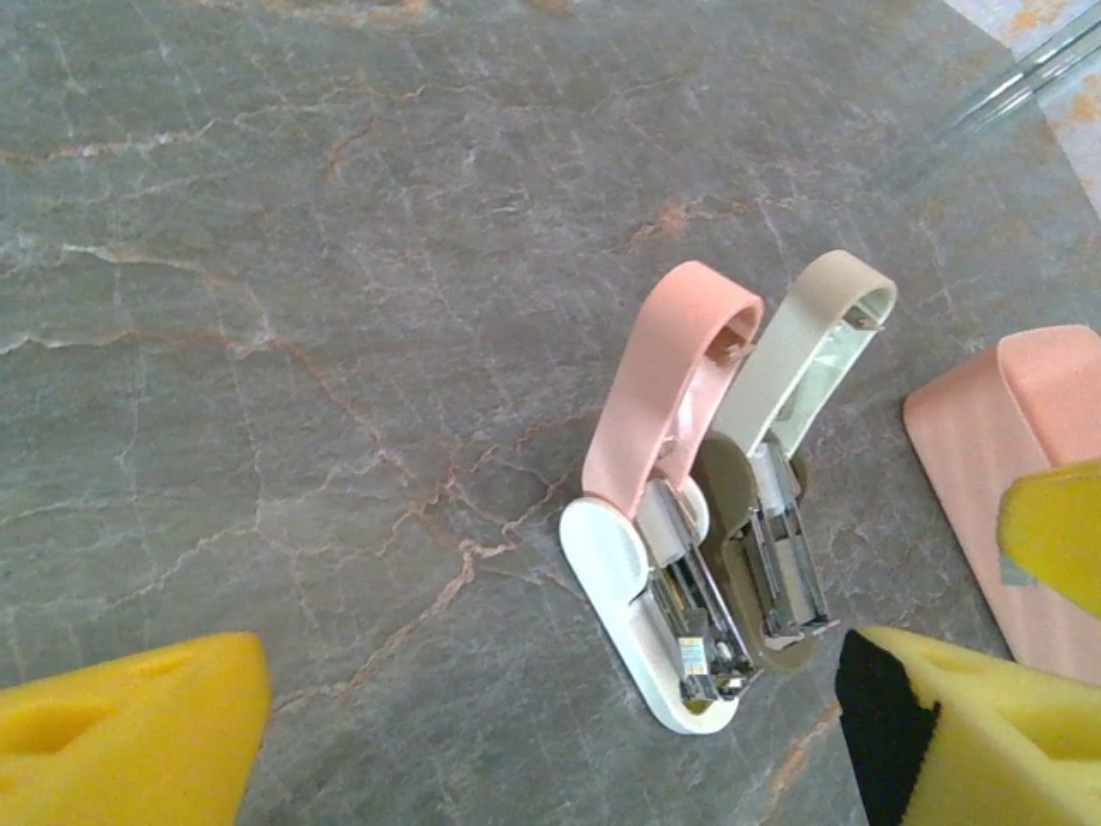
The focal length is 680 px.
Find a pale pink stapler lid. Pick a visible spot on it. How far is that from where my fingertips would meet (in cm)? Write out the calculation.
Where the fingertips would meet: at (550, 665), depth: about 9.4 cm
Pale pink stapler lid: at (694, 331), depth: about 12.4 cm
Forward = object depth - fingertip depth = 12.4 - 9.4 = 3.0 cm
Right of the fingertips: about 2.7 cm
Down from the fingertips: about -5.0 cm
Distance = sqrt(forward^2 + right^2 + down^2) = sqrt(3.0^2 + 2.7^2 + (-5.0)^2) = 6.4 cm
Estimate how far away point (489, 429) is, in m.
0.171
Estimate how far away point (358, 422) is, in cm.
15.3
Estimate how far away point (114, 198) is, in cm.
14.3
